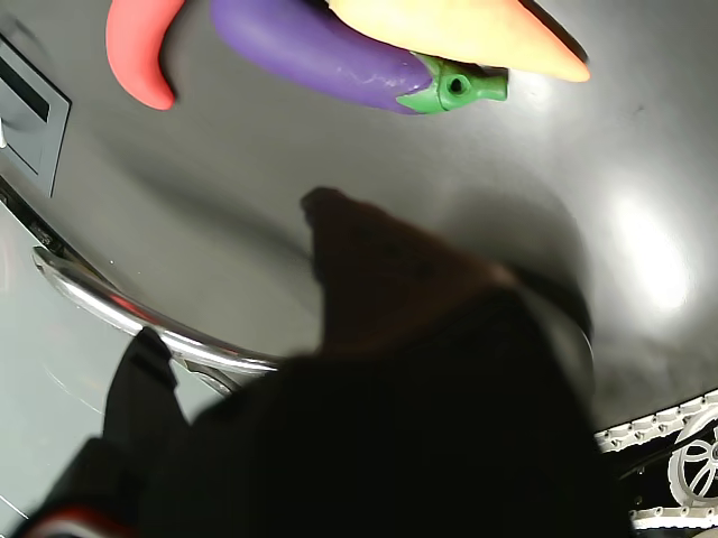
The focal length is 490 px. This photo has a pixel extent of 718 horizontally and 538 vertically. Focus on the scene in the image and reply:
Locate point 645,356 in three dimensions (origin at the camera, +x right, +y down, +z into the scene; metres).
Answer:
(0.219, 0.062, 0.294)

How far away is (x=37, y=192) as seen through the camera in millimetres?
458

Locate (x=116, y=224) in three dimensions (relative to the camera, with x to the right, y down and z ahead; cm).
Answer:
(-22.6, -4.7, 42.8)

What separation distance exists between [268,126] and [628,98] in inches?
8.17

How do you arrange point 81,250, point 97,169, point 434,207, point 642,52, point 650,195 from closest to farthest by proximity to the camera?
1. point 642,52
2. point 650,195
3. point 434,207
4. point 97,169
5. point 81,250

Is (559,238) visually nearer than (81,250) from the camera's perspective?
Yes

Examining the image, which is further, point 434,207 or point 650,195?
point 434,207

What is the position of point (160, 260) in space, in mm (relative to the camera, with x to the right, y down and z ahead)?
(-178, -11, 437)

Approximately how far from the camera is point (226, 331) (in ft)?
1.561

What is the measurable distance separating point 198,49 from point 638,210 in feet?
0.897

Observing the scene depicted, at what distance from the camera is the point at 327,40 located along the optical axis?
0.197 metres

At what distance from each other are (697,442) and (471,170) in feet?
0.962

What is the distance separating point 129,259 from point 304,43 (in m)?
0.347

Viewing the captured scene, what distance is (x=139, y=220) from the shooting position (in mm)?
406

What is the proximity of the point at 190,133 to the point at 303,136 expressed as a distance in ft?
0.296

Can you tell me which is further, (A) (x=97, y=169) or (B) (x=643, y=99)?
(A) (x=97, y=169)

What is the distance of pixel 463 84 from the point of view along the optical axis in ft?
0.673

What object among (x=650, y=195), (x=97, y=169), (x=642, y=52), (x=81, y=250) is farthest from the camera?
(x=81, y=250)

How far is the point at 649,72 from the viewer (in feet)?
0.560

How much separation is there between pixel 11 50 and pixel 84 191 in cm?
17.4

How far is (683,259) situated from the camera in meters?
0.230

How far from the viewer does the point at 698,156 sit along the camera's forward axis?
7.30 inches

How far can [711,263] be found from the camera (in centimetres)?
22.2
